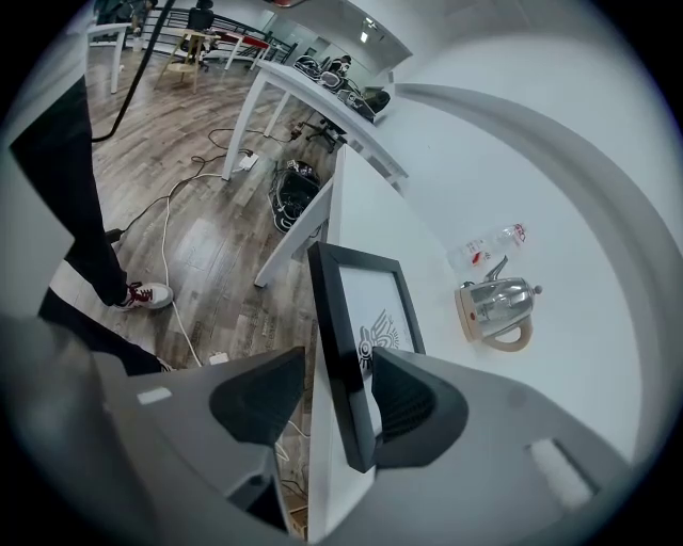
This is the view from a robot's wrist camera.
The point at (x=424, y=131) sits 41 inches from the camera.
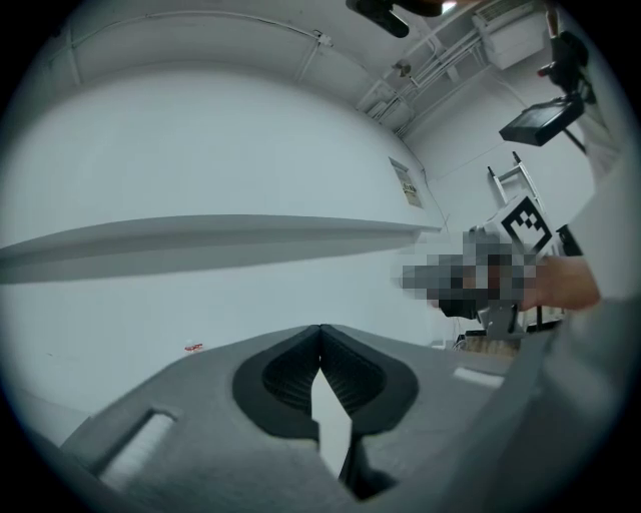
The point at (x=206, y=192) sits 17 inches from the camera.
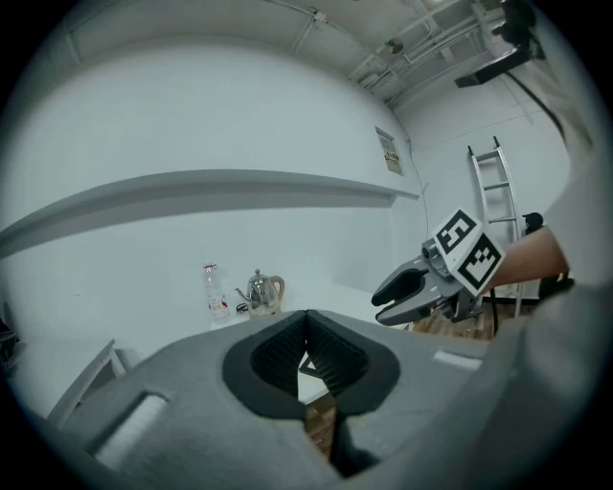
The point at (x=344, y=255) sits 42 inches from the camera.
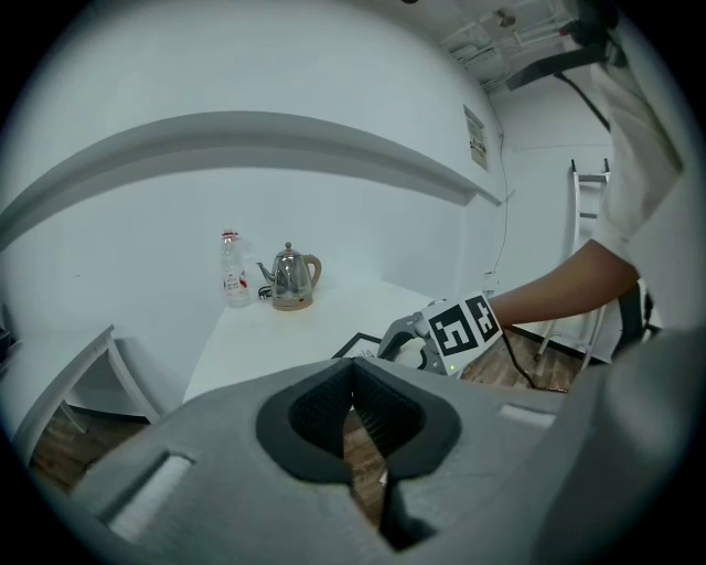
The point at (x=269, y=267) sits 27 inches from the camera.
